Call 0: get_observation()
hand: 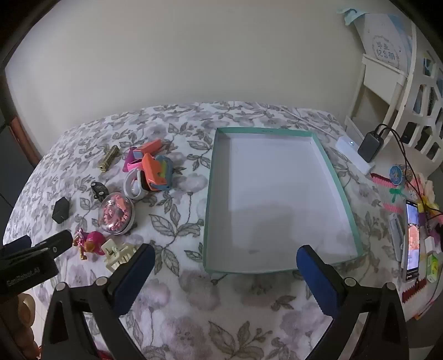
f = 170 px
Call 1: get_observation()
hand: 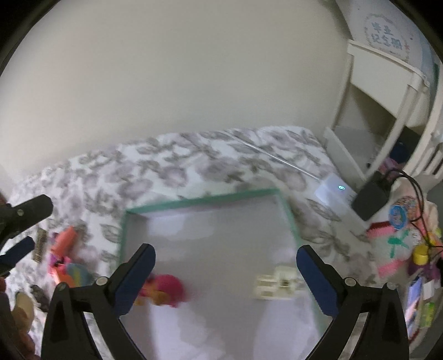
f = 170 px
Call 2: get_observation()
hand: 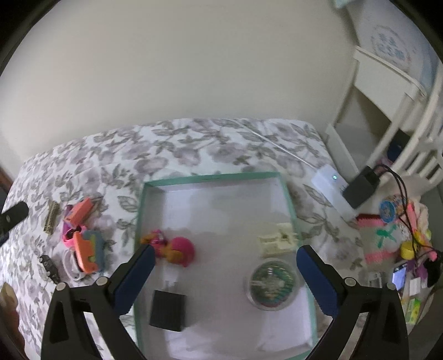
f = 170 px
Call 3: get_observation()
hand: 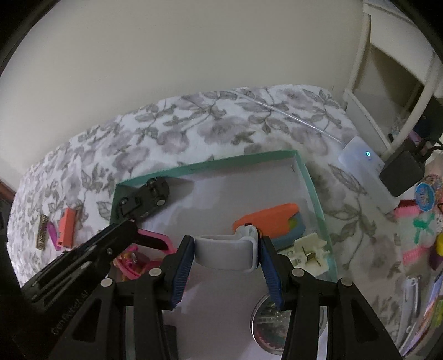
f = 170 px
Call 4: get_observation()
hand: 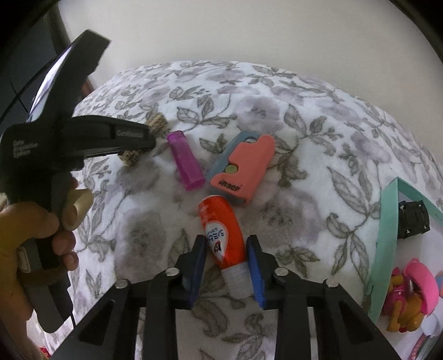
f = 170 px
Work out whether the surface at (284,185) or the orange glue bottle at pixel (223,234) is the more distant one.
My answer is the surface at (284,185).

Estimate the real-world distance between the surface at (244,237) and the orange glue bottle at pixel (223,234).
That's roughly 0.024 m.

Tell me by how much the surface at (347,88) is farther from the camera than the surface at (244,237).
Around 0.093 m, I think.

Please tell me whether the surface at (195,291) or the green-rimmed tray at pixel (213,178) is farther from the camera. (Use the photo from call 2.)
The green-rimmed tray at pixel (213,178) is the farther one.

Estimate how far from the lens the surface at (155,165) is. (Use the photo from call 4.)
0.172 m.

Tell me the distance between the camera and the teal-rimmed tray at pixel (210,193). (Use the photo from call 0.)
The depth is 0.257 m.

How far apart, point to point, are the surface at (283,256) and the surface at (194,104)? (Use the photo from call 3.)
Looks like 0.291 m.

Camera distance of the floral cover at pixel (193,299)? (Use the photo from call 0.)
About 0.186 m.

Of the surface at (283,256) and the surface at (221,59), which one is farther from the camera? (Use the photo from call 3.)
the surface at (221,59)

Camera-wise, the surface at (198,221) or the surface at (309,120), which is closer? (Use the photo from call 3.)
The surface at (198,221).

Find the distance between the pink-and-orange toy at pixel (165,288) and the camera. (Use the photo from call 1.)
0.148 m or so.

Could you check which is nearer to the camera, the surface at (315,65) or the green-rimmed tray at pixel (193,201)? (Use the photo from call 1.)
Closer: the green-rimmed tray at pixel (193,201)

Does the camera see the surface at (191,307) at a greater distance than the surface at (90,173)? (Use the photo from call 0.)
no

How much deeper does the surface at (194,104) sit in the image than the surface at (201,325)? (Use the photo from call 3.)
Approximately 0.145 m.

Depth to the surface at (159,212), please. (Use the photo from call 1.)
It's roughly 0.232 m from the lens.

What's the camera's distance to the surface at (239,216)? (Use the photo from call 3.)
Looks like 0.181 m.

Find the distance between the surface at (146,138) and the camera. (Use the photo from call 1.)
0.361 m.

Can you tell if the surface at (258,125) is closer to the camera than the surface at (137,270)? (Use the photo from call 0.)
no

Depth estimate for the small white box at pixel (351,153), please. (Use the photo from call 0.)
Roughly 0.318 m from the viewpoint.

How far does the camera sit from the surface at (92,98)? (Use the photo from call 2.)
0.311 m from the camera.

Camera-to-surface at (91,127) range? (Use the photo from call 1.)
I'd estimate 0.321 m.

